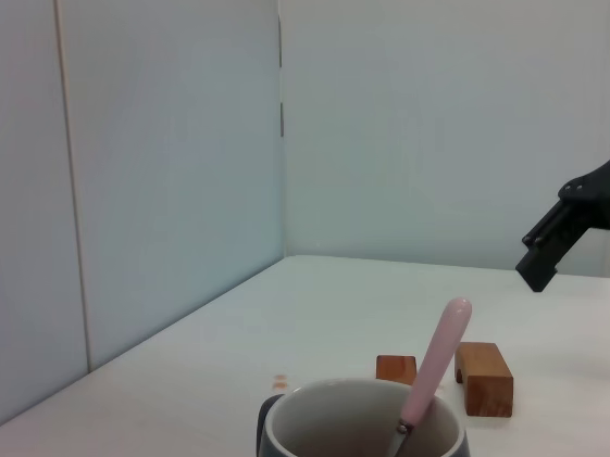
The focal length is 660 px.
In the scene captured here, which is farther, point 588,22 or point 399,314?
point 588,22

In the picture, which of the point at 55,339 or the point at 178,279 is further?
the point at 178,279

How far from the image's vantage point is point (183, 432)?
44.1 cm

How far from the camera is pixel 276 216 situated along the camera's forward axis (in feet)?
2.915

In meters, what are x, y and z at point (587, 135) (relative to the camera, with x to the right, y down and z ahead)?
(0.323, -0.107, 0.777)

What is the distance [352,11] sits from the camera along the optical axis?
831 mm

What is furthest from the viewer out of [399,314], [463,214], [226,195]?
[463,214]

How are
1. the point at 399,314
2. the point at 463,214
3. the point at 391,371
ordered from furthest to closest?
1. the point at 463,214
2. the point at 399,314
3. the point at 391,371

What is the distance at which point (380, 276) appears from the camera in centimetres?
79.6

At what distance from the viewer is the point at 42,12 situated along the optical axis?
1.565 feet

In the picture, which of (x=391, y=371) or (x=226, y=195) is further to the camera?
(x=226, y=195)

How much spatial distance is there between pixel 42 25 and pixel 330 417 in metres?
0.354

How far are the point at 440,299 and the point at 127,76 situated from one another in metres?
0.383

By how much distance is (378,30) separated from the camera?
0.826m

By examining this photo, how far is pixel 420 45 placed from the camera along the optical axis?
0.814m

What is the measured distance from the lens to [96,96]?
53.5cm

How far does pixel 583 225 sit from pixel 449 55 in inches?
21.29

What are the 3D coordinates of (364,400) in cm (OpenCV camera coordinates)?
(2.7, 7.7, 29.7)

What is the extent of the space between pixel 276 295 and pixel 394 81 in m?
0.311

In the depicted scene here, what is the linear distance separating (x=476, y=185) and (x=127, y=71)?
1.485ft

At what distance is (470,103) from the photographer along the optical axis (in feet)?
2.656

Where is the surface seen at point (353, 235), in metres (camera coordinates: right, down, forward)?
(0.066, 0.009, 0.892)

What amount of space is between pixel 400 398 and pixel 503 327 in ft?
1.152
